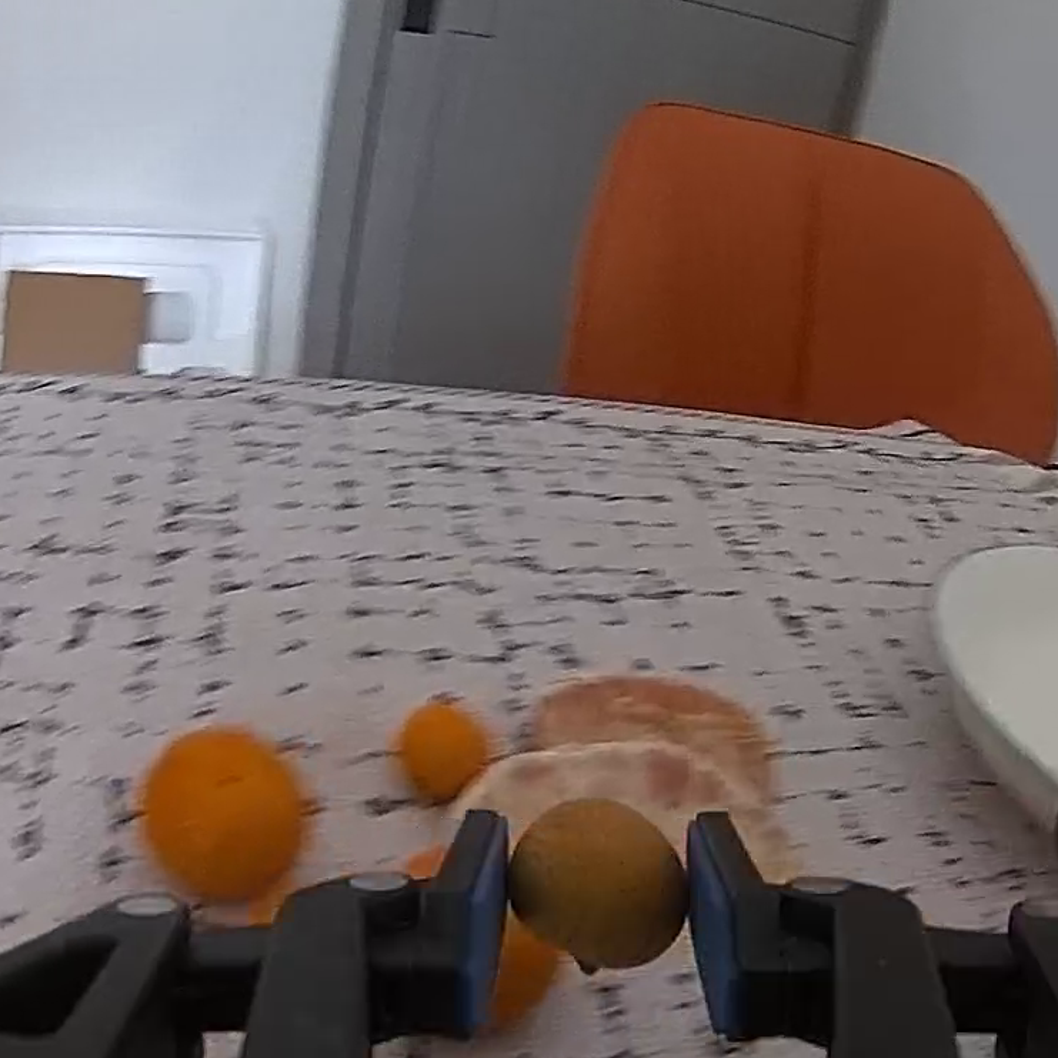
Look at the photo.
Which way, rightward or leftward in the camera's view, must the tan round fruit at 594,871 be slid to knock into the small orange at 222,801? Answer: Leftward
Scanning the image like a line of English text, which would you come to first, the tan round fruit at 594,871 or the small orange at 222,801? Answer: The small orange
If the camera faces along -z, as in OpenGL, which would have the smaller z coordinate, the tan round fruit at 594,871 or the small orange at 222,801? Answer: The small orange
